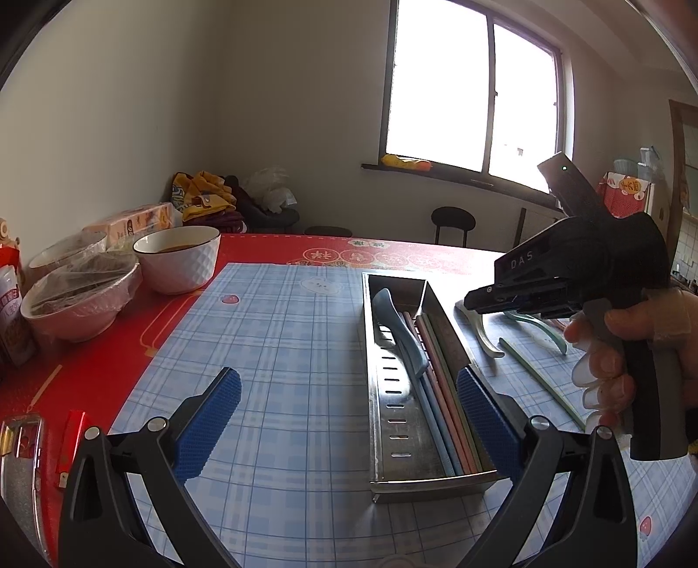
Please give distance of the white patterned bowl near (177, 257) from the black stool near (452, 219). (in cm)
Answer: 129.8 cm
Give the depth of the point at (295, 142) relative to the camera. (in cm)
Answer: 115.3 cm
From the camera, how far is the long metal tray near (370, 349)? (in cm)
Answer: 21.5 cm
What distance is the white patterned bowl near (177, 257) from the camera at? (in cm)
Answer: 30.1 cm
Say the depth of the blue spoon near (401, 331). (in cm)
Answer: 27.8 cm
